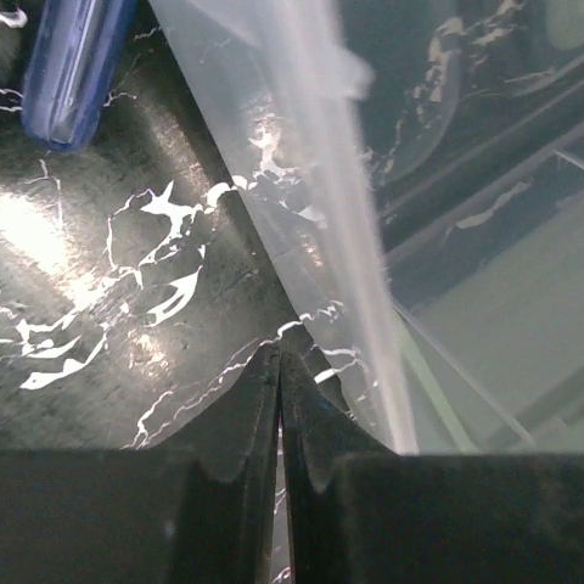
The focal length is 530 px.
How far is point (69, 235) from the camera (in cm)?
17.5
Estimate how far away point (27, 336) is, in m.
0.188
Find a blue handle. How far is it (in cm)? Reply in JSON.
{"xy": [72, 61], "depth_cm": 13.9}
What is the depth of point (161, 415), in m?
0.241
